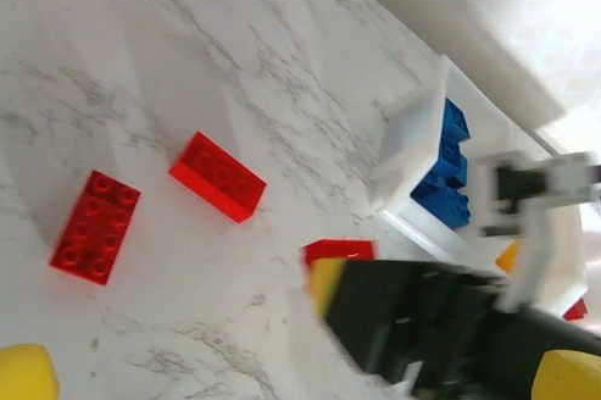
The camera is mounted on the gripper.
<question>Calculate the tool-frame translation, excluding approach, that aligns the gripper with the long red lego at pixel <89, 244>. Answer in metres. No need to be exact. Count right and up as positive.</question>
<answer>[-0.12, -0.07]</answer>
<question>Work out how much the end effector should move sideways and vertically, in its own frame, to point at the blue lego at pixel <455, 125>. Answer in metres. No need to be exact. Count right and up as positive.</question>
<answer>[0.15, -0.07]</answer>
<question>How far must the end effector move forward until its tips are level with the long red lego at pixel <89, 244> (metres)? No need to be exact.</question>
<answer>0.15</answer>
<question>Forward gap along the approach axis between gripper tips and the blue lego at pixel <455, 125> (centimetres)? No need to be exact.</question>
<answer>38</answer>
